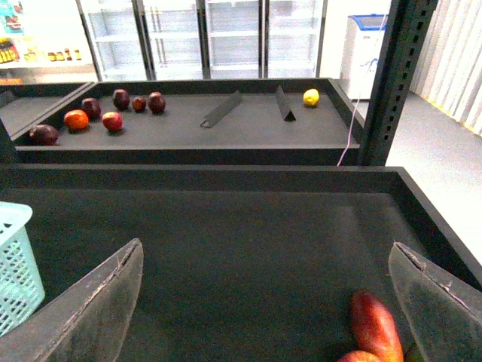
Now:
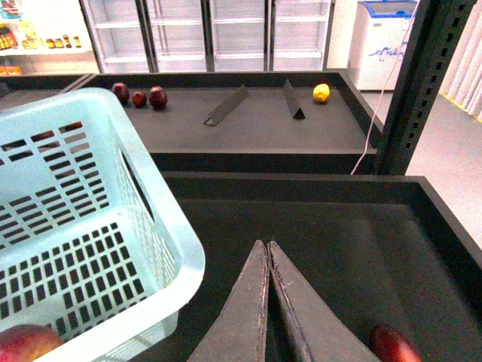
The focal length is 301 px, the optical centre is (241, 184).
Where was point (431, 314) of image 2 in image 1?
hidden
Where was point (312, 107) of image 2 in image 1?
[303, 110]
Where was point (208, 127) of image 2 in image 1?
[204, 128]
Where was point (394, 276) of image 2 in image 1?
[373, 253]
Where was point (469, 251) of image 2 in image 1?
[439, 228]
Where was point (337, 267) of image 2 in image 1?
[321, 246]
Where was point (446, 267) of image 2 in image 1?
[421, 245]
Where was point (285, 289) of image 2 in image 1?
on the gripper
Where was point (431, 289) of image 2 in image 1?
hidden
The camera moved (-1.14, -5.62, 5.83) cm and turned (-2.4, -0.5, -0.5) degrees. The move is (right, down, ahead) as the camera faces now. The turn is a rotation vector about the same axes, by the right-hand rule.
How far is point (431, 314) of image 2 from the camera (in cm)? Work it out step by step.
Match in image 1: hidden, so can't triangulate
Depth ≈ 51.1 cm
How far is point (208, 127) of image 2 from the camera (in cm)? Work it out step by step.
Match in image 1: (204, 128)
Lens distortion: small
With the camera's turn undone = (204, 128) rotated by (2.4, 0.5, 0.5) degrees = (207, 115)
Shift in y = 115 - 127 = -12 px
Pixels from centre = 115 - 184 = -69 px
Depth = (focal length × move down - pixels from centre × move ahead) / shift = (301 × (-5.62) - (-69) × 5.83) / (-12) = (-1691.62 - (-402.27)) / (-12) = -1289.35 / (-12) = 107.4 cm
